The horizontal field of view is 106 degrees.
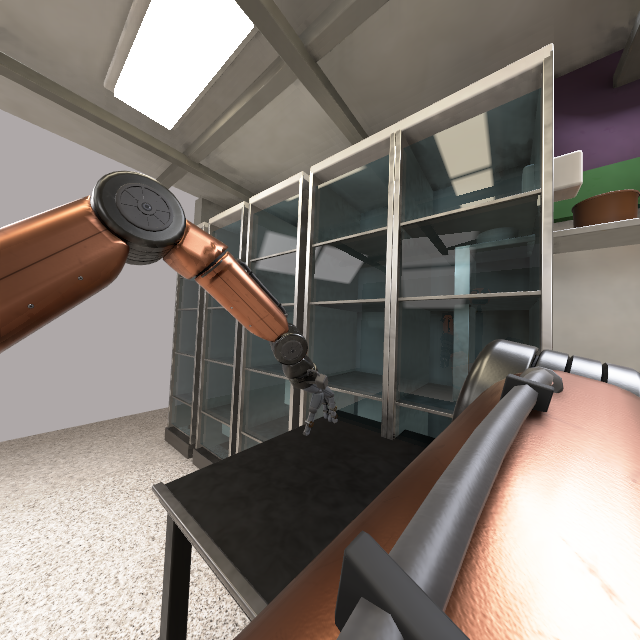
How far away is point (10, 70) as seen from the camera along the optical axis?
1.373m

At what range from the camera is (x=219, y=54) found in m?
1.372

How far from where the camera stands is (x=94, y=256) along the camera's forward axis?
25.8cm

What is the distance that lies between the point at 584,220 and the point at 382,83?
1476 mm

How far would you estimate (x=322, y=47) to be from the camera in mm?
1249

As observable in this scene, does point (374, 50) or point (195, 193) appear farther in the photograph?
point (195, 193)

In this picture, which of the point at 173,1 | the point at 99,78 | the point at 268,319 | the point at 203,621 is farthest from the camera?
the point at 99,78

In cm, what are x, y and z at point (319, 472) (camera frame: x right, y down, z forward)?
(-0.2, 54.0, 84.6)

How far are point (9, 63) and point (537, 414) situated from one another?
8.871 feet

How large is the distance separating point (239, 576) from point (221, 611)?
1.096 meters

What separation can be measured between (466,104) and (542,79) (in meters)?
0.248

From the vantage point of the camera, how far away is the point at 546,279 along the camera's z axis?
2.695 ft

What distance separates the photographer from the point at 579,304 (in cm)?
141.0

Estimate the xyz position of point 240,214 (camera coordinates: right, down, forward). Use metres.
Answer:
(-0.710, -0.942, 2.130)

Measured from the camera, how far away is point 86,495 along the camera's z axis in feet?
5.919

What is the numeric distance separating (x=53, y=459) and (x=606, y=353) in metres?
4.360

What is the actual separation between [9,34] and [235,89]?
1261 millimetres

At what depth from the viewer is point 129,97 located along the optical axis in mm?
1657

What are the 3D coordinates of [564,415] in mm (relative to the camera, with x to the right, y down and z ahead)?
(75, 29, 73)

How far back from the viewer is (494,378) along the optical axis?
12.8 centimetres

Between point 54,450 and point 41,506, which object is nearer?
point 41,506

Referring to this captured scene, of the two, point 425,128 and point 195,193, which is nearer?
point 425,128

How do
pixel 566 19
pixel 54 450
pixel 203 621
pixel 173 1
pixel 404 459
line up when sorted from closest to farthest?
pixel 404 459
pixel 203 621
pixel 173 1
pixel 566 19
pixel 54 450
